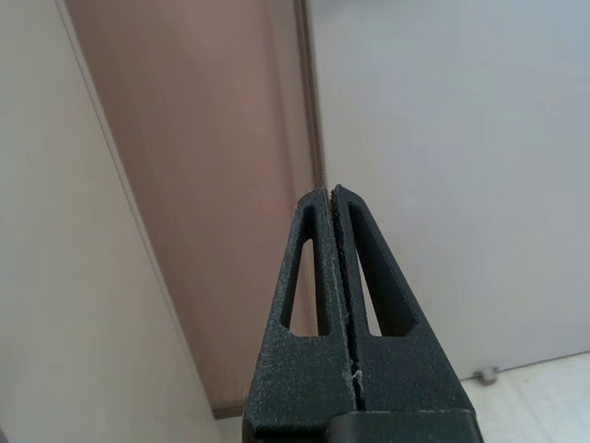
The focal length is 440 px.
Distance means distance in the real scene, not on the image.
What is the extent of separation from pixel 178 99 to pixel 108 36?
0.118 metres

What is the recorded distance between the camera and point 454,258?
791mm

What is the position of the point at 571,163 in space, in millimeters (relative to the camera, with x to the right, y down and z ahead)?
(449, -94, 717)

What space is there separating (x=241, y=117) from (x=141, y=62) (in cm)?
15.6

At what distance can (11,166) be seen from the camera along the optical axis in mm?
319

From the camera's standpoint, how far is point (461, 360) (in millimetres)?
945

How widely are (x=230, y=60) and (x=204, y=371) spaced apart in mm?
628

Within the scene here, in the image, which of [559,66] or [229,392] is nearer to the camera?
[559,66]

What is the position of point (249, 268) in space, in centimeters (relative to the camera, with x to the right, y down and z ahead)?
(-8.5, 8.6, 78.8)

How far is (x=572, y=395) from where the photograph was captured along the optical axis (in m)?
0.920

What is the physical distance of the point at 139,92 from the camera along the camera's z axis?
62.4 centimetres

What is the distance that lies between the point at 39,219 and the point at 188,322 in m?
0.531

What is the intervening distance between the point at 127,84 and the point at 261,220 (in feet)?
0.957

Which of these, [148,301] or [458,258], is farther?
[458,258]

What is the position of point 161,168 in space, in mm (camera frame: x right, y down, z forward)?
(-212, -83, 681)

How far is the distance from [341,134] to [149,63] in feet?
0.946

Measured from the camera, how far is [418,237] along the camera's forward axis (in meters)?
0.757

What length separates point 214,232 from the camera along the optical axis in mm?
744

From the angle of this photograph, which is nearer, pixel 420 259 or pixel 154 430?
pixel 154 430

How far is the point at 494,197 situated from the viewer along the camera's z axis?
2.407 feet

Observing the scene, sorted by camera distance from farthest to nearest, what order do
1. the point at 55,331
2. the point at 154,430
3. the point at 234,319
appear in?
the point at 234,319 → the point at 154,430 → the point at 55,331

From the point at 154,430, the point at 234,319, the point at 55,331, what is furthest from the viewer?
the point at 234,319

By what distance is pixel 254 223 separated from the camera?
0.744 metres
